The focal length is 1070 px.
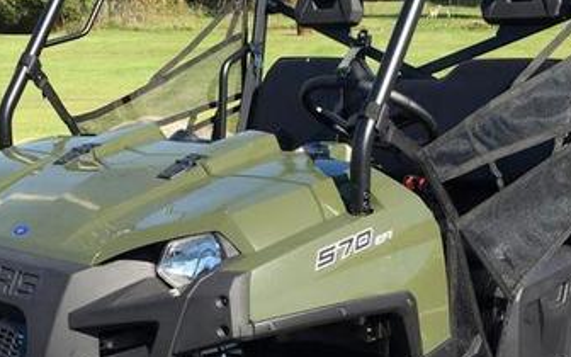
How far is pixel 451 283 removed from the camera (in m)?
2.75

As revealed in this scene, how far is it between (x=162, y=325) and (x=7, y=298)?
1.26 ft

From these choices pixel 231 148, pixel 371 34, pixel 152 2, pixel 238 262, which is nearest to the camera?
pixel 238 262

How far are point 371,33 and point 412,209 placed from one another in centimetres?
98

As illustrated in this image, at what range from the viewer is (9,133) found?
3.47 m

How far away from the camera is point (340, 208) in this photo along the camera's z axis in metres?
2.57

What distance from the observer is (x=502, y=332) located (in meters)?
3.13

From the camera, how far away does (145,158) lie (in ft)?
9.45

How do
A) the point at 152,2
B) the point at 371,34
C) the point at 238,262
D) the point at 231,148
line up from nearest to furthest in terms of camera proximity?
the point at 238,262 < the point at 231,148 < the point at 371,34 < the point at 152,2

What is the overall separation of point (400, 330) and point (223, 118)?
6.32 feet

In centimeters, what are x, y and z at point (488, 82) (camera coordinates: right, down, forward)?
(72, -34, 378)

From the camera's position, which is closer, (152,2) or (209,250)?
(209,250)

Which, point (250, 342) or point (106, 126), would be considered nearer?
point (250, 342)

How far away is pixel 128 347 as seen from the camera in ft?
7.75

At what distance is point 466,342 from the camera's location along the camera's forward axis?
2.90 m

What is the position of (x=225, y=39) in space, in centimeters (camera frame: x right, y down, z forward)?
(-25, -58, 447)

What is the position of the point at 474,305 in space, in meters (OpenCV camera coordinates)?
(0.51, 0.34, 2.86)

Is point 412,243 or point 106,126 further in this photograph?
point 106,126

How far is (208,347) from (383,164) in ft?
3.31

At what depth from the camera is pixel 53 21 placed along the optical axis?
11.7ft

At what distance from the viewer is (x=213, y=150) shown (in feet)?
9.25

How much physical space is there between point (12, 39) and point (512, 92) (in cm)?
3649

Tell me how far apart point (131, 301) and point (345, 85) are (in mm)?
865
